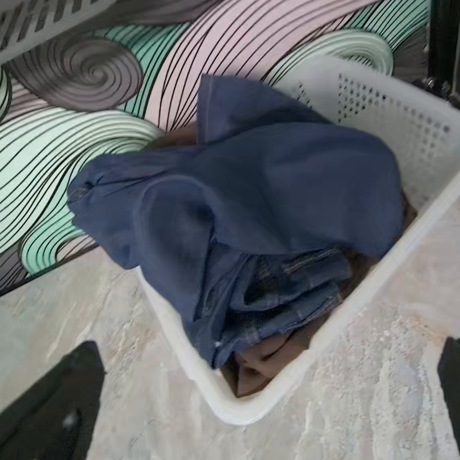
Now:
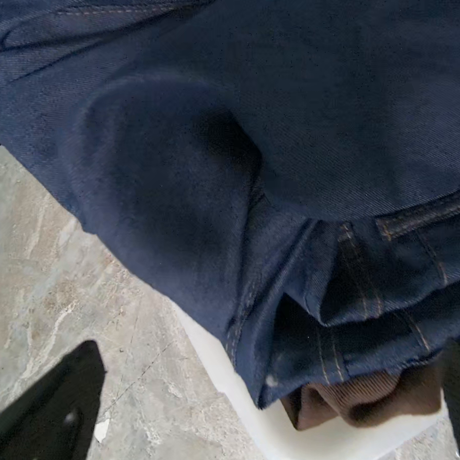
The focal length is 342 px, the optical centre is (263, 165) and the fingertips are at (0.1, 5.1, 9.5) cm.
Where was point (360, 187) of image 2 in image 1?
[266, 238]
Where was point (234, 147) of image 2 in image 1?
[200, 220]
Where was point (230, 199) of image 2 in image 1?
[197, 242]
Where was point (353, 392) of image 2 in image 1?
[263, 347]
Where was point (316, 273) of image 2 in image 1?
[241, 281]
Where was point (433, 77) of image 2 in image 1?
[296, 186]
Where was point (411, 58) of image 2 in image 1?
[285, 178]
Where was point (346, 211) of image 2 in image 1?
[260, 250]
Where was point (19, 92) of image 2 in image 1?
[101, 203]
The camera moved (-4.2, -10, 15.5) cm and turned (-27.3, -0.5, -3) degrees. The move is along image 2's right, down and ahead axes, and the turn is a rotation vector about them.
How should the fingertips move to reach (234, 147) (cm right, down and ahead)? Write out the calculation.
Match in image 1: (200, 220)
Lens distortion: small, but non-square pixels can throw off triangulation
Depth ≈ 15.1 cm
Right of the camera = (x - centre x) × depth / focal length = (234 - 263) × 15.1 / 342 = -1.3 cm
Down from the camera = (y - centre y) × depth / focal length = (147 - 165) × 15.1 / 342 = -0.8 cm
Offset = (right, down, depth) - fingertips = (-1.3, -0.8, 15.1) - (0.1, 5.1, 9.5) = (-1.4, -5.9, 5.6) cm
Between the fingers? no
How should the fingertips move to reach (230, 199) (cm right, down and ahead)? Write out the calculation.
Match in image 1: (197, 242)
Lens distortion: small
Without the rotation = (197, 242) rotated by (27.3, 0.5, 3) degrees = (200, 72)
Parallax in y = 72 - 199 = -127 px
Pixels from centre = 72 - 165 = -93 px
Depth = (focal length × move down - pixels from centre × move ahead) / parallax = (342 × (-10) - (-93) × 15.5) / (-127) = (-3420 - (-1441.5)) / (-127) = -1978.5 / (-127) = 15.6 cm
Right of the camera ≈ -1.5 cm
Down from the camera ≈ 1.4 cm
Offset = (right, down, depth) - fingertips = (-1.5, 1.4, 15.6) - (0.1, 5.1, 9.5) = (-1.6, -3.7, 6.1) cm
Between the fingers? no
